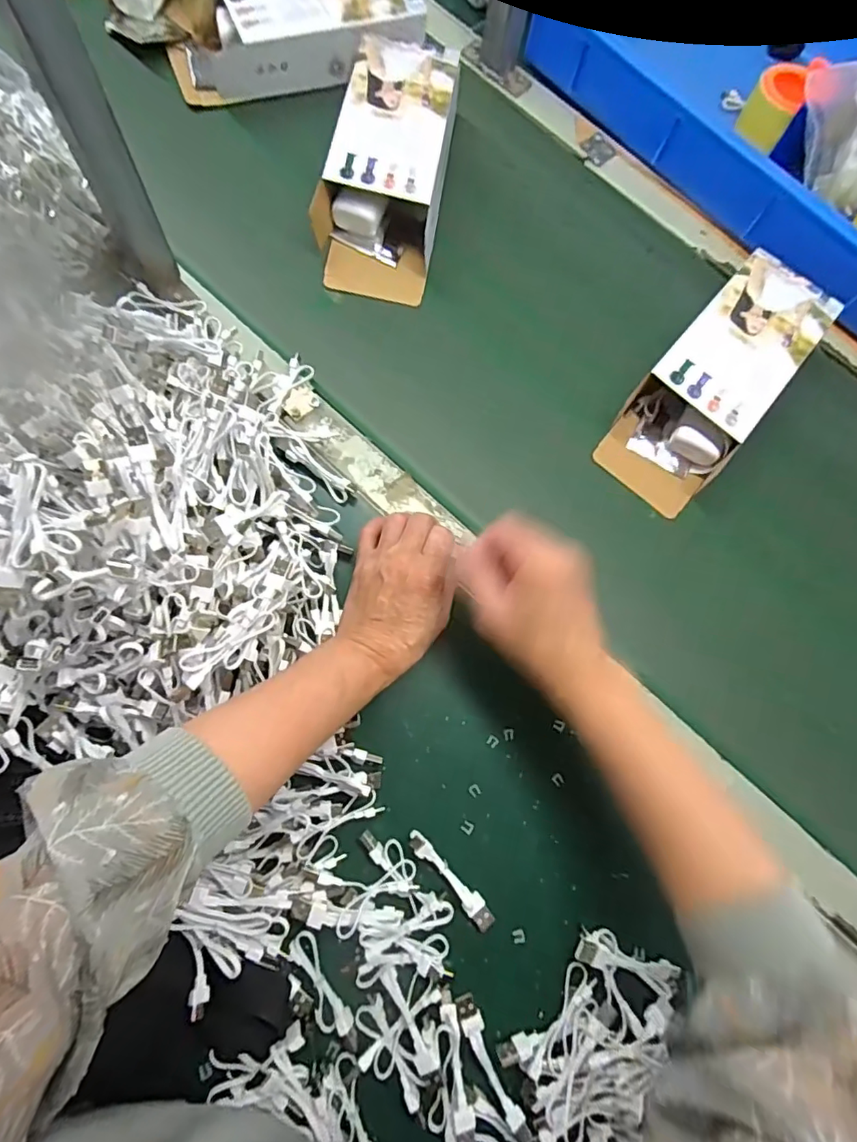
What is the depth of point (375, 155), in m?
0.474
